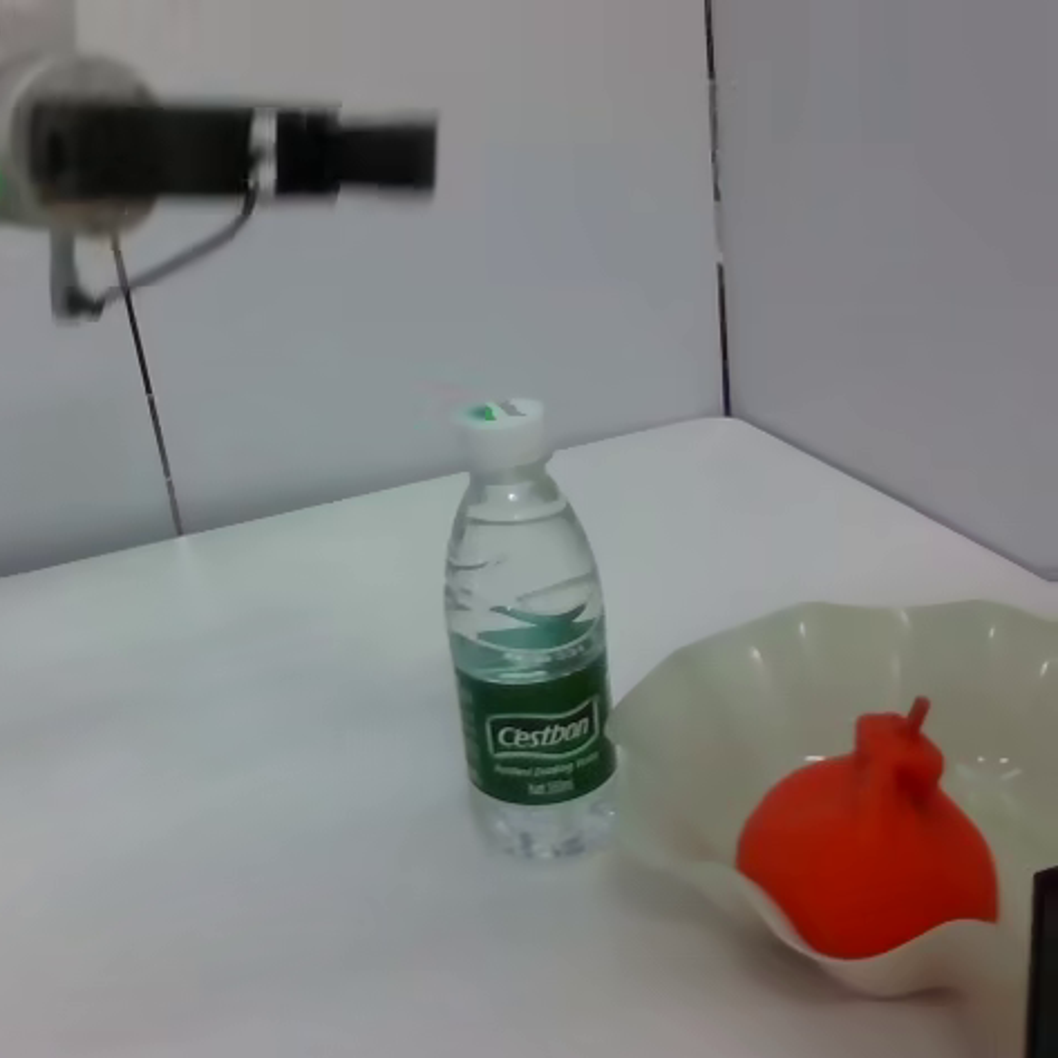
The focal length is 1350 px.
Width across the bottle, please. approx. 5.9 cm
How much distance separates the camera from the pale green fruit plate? approx. 54.0 cm
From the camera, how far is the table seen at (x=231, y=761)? approx. 64.4 cm
